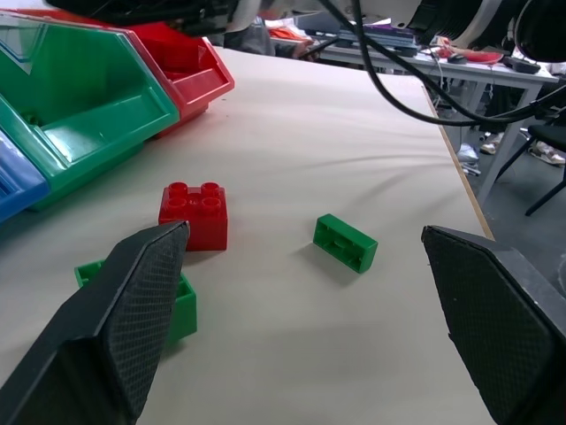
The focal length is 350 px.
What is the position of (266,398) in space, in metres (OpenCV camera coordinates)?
(-0.005, 0.062, 0.117)

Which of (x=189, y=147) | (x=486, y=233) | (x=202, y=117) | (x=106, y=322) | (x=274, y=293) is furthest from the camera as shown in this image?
(x=202, y=117)

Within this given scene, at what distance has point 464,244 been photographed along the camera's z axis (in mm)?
82

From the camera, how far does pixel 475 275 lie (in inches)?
3.02

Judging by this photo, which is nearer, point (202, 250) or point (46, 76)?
point (202, 250)

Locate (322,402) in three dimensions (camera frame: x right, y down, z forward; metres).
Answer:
(0.014, 0.064, 0.118)

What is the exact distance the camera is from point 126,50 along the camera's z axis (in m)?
0.24

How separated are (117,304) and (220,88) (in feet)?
1.04

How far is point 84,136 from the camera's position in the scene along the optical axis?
0.19m

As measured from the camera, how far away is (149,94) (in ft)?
0.82

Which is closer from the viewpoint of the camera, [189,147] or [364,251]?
[364,251]

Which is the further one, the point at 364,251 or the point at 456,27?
the point at 456,27

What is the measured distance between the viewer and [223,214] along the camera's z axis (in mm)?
176

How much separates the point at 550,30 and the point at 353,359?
9.47 inches

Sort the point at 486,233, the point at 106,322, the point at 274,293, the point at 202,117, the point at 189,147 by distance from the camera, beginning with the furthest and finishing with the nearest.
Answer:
the point at 202,117 > the point at 189,147 > the point at 486,233 > the point at 274,293 > the point at 106,322

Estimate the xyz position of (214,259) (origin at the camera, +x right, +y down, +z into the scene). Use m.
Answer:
(-0.034, 0.023, 0.177)

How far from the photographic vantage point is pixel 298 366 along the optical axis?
0.425 feet

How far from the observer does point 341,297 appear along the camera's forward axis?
16.5cm

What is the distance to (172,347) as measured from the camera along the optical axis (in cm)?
13.1

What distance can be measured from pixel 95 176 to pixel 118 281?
19.4cm

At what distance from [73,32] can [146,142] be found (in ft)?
0.30

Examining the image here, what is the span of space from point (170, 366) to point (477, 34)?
0.28 metres

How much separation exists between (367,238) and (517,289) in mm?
115
